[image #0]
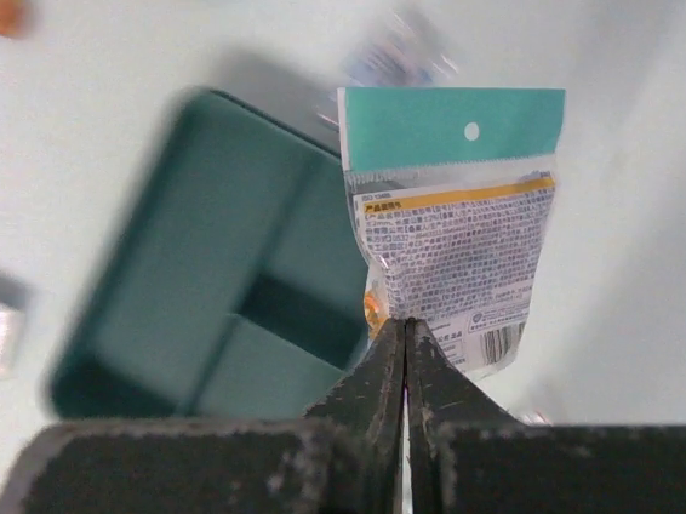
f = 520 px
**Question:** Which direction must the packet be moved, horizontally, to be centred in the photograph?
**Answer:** left

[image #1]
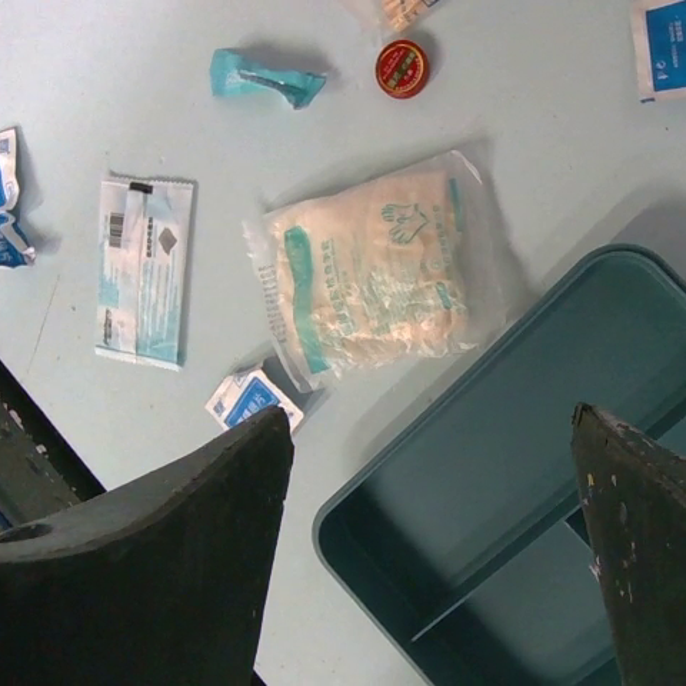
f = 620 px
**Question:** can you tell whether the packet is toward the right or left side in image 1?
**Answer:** left

